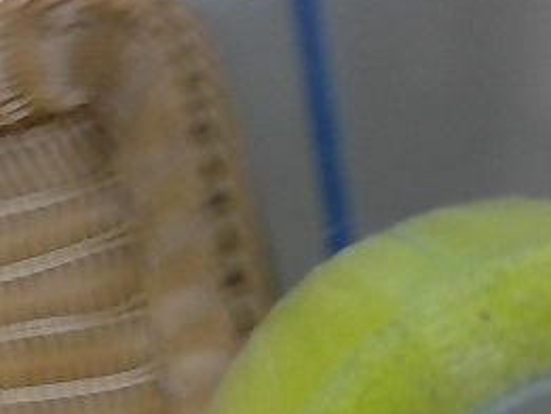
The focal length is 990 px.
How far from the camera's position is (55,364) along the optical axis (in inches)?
13.32

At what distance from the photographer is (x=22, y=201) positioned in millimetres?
338

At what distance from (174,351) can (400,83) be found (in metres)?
0.12

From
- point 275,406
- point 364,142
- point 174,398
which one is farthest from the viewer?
point 364,142

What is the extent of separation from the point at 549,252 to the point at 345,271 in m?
0.04

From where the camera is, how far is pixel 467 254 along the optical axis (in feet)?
0.41

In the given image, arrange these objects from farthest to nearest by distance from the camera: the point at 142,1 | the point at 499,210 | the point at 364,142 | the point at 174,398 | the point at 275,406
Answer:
the point at 364,142
the point at 174,398
the point at 142,1
the point at 499,210
the point at 275,406

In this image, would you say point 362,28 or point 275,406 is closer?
point 275,406

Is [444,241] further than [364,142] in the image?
No

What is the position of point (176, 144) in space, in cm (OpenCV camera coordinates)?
(-2.9, -1.8, 29.3)

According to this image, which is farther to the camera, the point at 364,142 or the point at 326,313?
the point at 364,142

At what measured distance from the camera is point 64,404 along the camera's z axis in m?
0.34

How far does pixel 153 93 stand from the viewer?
0.30 meters

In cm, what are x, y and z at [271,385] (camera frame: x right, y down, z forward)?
(-0.1, 2.4, 13.1)

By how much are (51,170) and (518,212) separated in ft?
0.74

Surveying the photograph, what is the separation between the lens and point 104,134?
0.34 m

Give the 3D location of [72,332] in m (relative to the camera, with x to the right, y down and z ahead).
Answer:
(-0.071, 0.044, 0.339)

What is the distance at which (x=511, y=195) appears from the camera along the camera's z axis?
14.28 inches

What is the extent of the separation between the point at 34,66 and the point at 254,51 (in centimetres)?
8.2

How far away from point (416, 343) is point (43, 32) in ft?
0.68

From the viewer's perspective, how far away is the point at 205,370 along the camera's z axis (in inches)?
12.20

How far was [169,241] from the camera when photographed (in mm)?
311

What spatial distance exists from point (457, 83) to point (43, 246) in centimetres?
15.6
